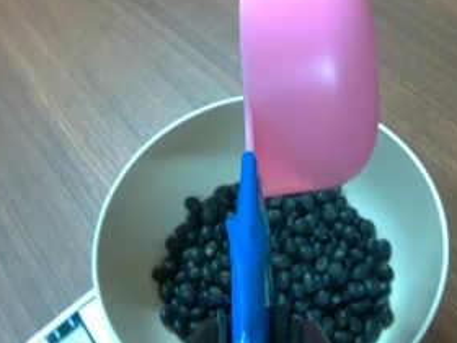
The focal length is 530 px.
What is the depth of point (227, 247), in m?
0.298
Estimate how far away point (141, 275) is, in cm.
28.7
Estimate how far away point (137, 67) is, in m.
0.470
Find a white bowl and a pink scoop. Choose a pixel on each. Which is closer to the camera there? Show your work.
White bowl: pixel (188, 160), depth ≈ 31.0 cm
Pink scoop: pixel (307, 22), depth ≈ 11.9 cm
Depths: 11.9 < 31.0
Closer to the camera: pink scoop
